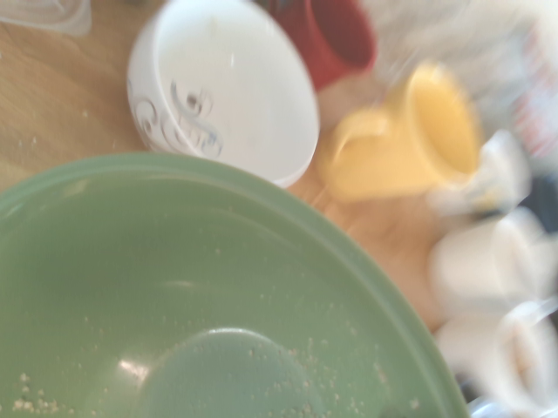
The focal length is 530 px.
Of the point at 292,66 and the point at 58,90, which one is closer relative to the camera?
the point at 58,90

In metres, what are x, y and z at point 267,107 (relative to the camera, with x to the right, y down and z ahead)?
(-0.010, -0.077, 0.423)

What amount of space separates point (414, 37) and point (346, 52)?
0.213 metres

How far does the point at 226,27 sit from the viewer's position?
0.382 metres

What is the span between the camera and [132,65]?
12.27 inches

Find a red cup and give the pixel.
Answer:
(327, 35)

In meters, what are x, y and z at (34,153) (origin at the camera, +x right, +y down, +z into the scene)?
(-0.139, -0.028, 0.301)

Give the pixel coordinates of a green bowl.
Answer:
[174, 288]

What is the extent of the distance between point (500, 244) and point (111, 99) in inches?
15.89

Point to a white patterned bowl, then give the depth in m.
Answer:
(221, 87), 0.410 m

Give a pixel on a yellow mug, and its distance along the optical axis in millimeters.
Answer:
(410, 140), 425 millimeters

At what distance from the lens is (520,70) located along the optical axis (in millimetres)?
752

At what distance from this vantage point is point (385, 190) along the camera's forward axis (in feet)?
1.559

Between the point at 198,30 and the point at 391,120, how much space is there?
0.171 m

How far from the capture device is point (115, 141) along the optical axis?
0.341 metres

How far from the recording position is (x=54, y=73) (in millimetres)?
319

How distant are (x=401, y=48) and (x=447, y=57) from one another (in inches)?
3.29

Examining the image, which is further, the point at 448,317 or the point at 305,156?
the point at 448,317

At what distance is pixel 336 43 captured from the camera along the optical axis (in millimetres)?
512

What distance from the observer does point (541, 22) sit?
27.18 inches

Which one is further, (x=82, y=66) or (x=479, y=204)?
(x=479, y=204)
